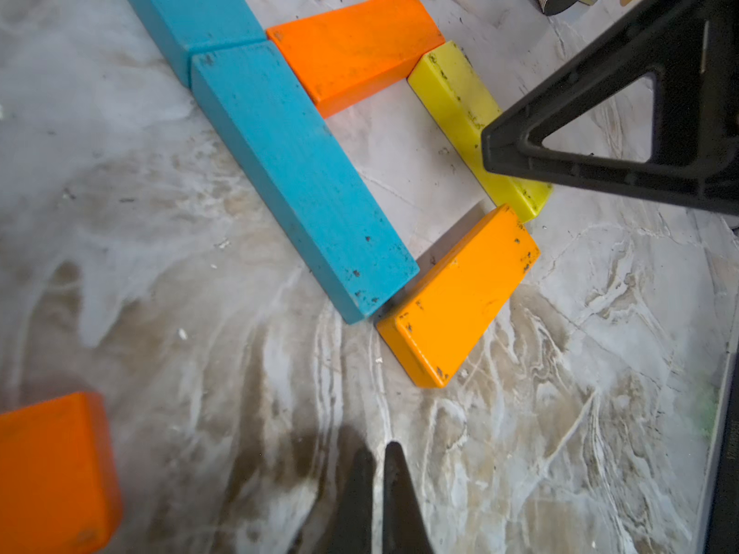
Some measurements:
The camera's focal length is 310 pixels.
Operator: Depth reading at point 250,376?
Robot: 90 mm
Operator: Work out how far point 156,387 is from the camera's viewpoint.
Robot: 79 mm
Operator: between point 721,287 and point 339,310 which is further from camera
Robot: point 721,287
Operator: does point 466,400 sit further than 60 mm away from the lens
Robot: yes
Operator: Please estimate how far point 156,387 lies from point 250,376.
Robot: 23 mm
Operator: Looking at this photo, what's the depth of point 429,141?
Robot: 152 mm
